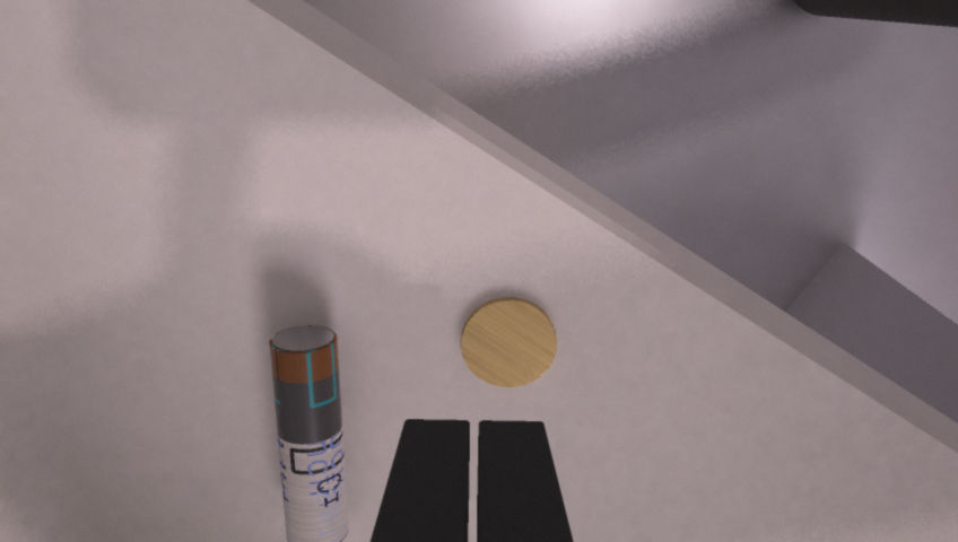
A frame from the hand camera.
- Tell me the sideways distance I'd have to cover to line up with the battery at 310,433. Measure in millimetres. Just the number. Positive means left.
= 35
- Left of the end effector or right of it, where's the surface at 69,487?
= left
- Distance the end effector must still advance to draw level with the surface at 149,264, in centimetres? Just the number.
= 7.3
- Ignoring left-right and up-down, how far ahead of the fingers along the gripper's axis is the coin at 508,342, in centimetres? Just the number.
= 6.9
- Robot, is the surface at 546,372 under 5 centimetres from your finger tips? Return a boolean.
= False
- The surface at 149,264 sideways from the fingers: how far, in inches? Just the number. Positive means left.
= 2.8
